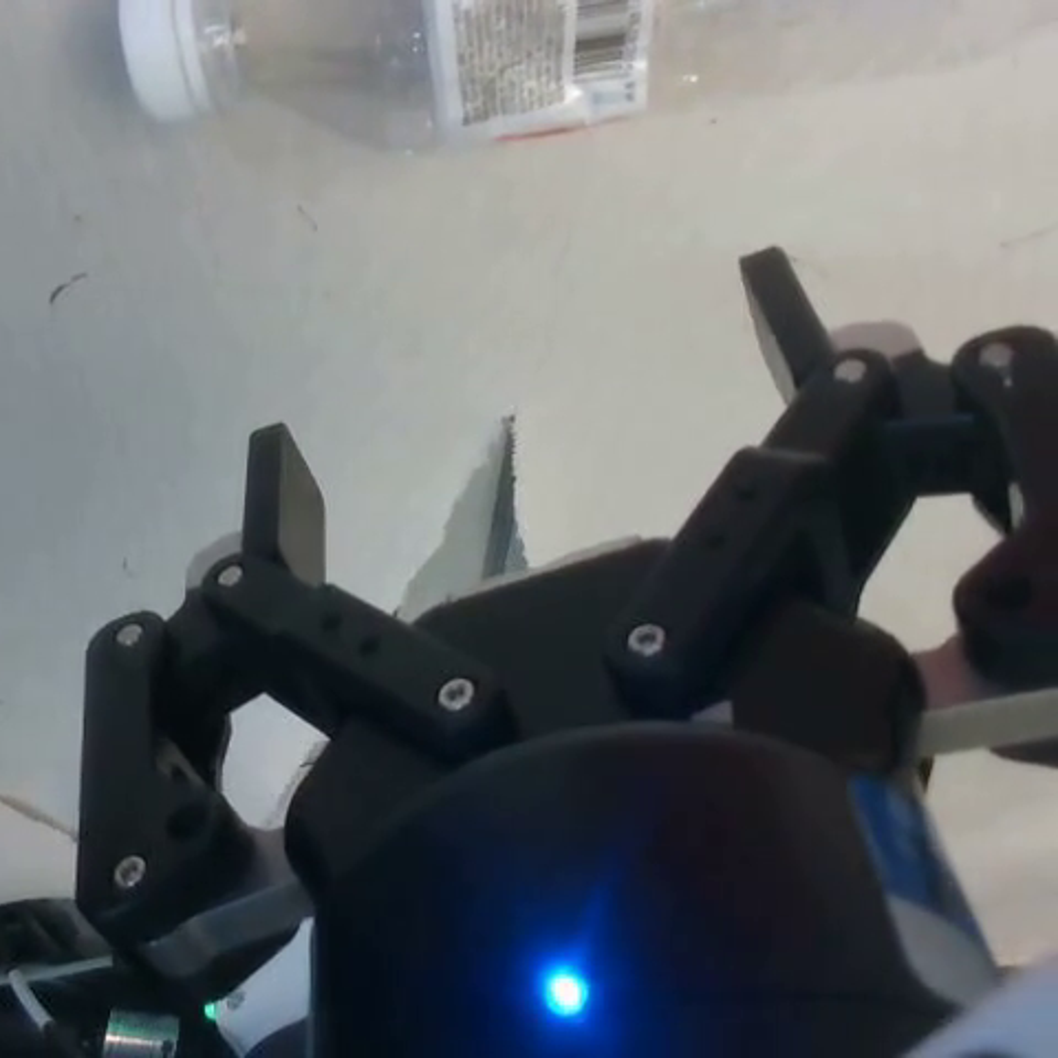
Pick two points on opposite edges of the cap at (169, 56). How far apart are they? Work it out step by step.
Real size ~ 1.8 cm
Opposite edges: (127, 64), (199, 51)
Apparent size = sqrt((199 - 127)**2 + (64 - 51)**2) = 73 px
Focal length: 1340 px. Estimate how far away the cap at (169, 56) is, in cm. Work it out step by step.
Depth = focal length * real size / apparent size = 1340 * 1.8 / 73 = 33.0 cm
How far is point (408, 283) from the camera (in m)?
0.425
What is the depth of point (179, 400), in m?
0.454
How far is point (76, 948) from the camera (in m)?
0.699
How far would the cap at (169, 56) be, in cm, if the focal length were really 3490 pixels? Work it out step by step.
Depth = focal length * real size / apparent size = 3490 * 1.8 / 73 = 86.1 cm
